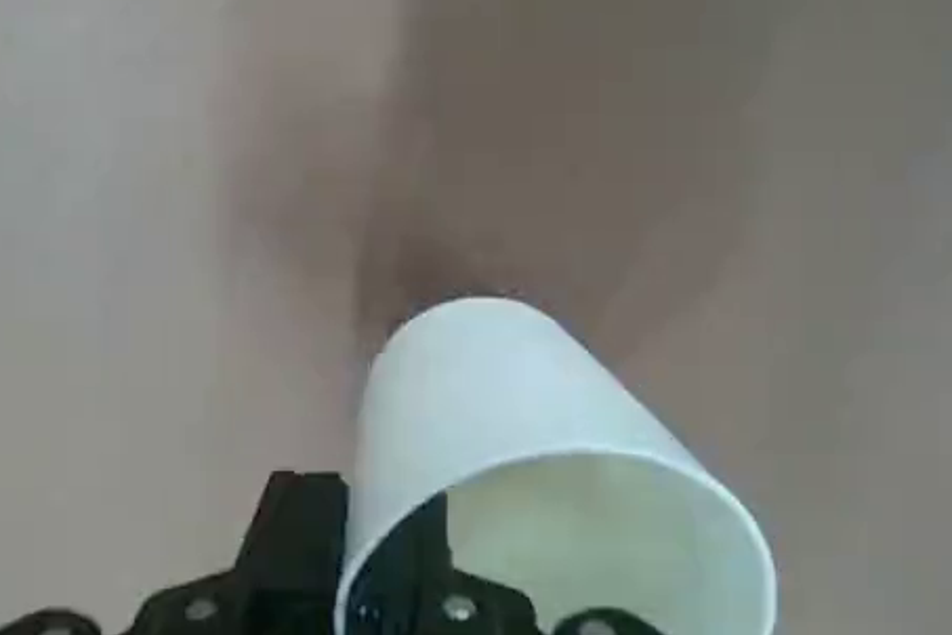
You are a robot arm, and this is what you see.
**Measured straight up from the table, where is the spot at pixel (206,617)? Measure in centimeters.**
11.6

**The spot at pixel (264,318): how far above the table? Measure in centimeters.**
0.0

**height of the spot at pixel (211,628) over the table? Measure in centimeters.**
11.8

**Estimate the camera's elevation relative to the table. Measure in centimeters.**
19.3

